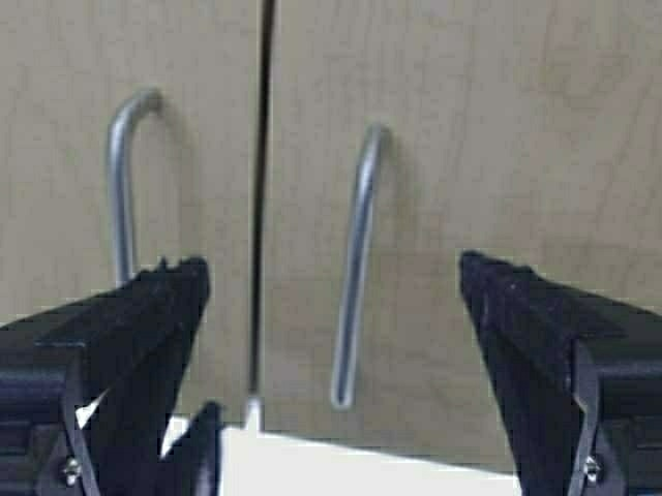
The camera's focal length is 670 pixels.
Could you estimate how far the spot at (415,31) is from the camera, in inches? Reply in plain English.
In this image, the depth of the spot at (415,31) is roughly 7.6 inches.

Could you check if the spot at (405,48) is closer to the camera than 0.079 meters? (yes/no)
no

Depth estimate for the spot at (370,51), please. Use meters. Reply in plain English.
The spot at (370,51) has a depth from the camera of 0.199 meters.

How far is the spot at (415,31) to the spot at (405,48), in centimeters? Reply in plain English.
Going straight from the spot at (415,31) to the spot at (405,48) covers 0.6 centimeters.

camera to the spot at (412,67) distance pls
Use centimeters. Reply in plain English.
In this image, the depth of the spot at (412,67) is roughly 20.0 centimeters.

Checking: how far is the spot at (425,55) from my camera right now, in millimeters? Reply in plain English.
The spot at (425,55) is at a depth of 197 millimeters.

